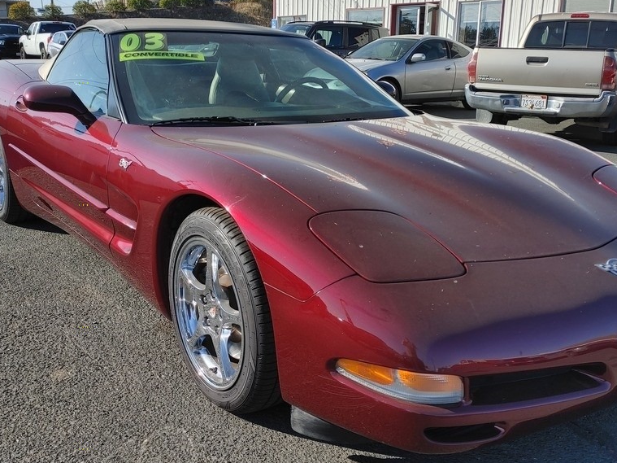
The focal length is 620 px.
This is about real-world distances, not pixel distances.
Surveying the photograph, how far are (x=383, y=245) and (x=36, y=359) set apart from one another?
1.62 m

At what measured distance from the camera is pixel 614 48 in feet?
28.2

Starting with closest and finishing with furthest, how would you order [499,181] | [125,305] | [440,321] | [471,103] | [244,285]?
[440,321], [244,285], [499,181], [125,305], [471,103]

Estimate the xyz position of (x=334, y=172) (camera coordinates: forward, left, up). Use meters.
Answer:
(2.18, -0.09, 0.21)

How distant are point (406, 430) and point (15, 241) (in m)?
3.22

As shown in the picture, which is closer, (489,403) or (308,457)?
(489,403)

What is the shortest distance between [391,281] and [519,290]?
0.36 metres

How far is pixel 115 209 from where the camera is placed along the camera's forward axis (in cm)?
269

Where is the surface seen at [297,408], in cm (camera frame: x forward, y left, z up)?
(184, 3, -53)

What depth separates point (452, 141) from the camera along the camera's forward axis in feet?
8.87

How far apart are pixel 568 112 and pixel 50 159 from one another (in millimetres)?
6143

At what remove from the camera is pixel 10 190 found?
4.02 metres

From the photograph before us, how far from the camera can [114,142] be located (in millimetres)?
2675

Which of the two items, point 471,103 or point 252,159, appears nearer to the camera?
point 252,159

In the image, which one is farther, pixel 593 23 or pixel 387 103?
pixel 593 23

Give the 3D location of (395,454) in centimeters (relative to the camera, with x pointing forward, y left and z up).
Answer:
(200, -28, -73)

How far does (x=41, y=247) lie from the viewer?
3.87 m

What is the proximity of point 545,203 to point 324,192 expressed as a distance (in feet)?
2.61

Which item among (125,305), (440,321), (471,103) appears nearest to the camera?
(440,321)

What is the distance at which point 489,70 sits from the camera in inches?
309

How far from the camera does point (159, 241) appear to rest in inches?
95.4

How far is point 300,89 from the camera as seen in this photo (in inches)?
125

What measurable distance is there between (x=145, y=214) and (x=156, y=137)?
12.8 inches
